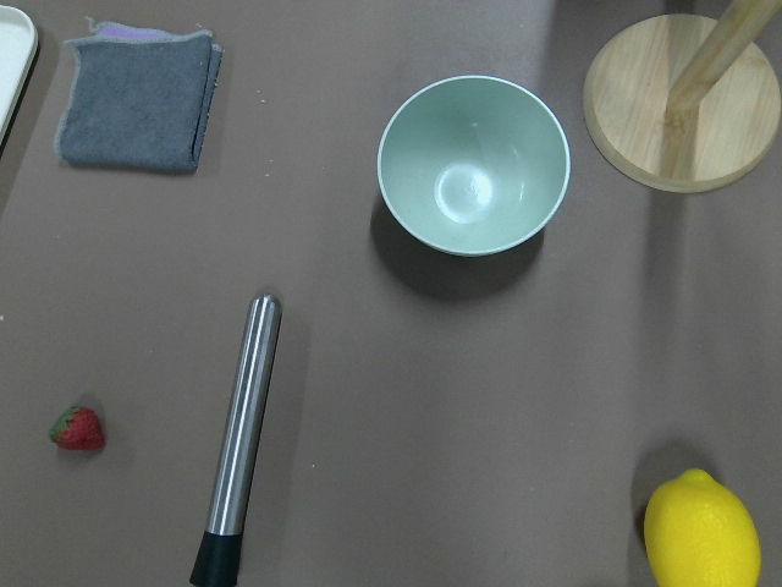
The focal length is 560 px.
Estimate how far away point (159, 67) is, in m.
0.48
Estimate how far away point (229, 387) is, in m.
0.43
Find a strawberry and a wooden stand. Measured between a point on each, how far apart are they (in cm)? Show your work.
Strawberry: pixel (77, 431), depth ~ 40.9 cm
Wooden stand: pixel (682, 103), depth ~ 42.9 cm
Difference across the image ~ 51.1 cm
Depth difference = 42.9 - 40.9 = 2.0 cm
Distance = sqrt(difference across the image**2 + depth difference**2) = sqrt(51.1**2 + 2.0**2) = 51.1 cm
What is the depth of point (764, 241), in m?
0.42
